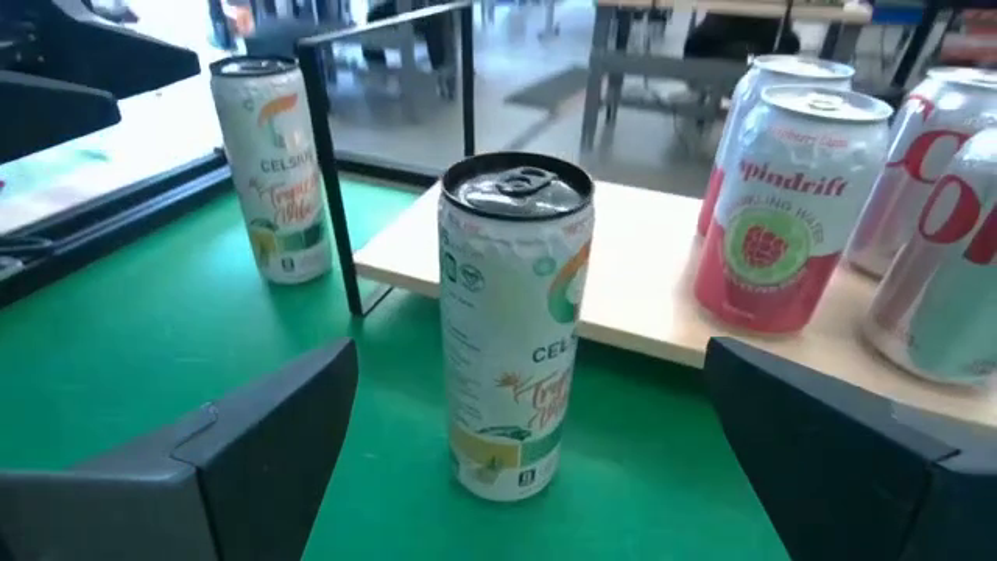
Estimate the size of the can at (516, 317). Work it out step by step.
Real size ≈ 16.1 cm
Edges: (516, 151), (516, 501)
Apparent size = 501 − 151 = 350 px
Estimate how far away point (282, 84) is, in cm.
31.1
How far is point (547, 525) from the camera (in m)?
0.246
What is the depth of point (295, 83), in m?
0.318
